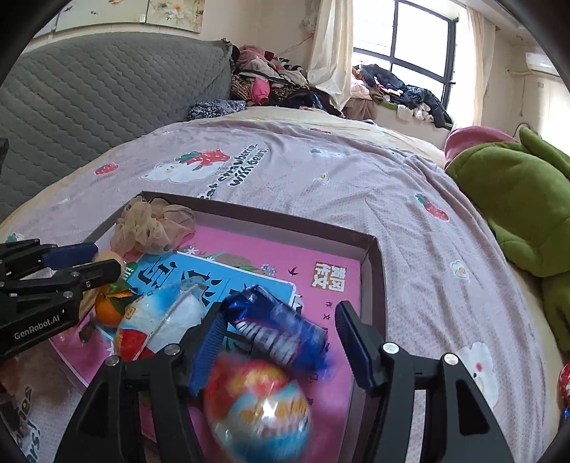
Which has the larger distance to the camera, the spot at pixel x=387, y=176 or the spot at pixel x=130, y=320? spot at pixel x=387, y=176
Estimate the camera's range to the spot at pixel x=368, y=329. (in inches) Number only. 3.4
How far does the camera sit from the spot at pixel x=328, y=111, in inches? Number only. 66.4
